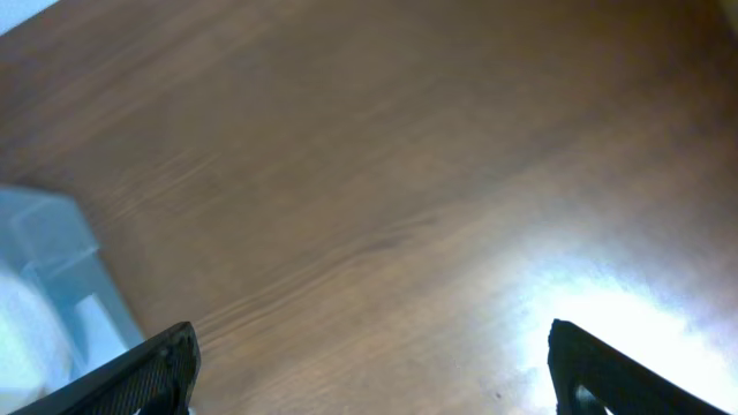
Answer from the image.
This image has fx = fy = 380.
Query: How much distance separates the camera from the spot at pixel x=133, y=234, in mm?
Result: Close to 414 mm.
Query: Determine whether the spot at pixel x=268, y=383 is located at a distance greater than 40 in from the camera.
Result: No
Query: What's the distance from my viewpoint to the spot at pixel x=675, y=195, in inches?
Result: About 15.7 in.
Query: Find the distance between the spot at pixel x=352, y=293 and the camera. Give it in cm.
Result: It's roughly 40.8 cm from the lens.
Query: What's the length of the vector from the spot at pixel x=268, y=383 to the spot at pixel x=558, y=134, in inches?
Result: roughly 16.5 in
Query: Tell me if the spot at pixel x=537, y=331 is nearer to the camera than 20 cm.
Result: No
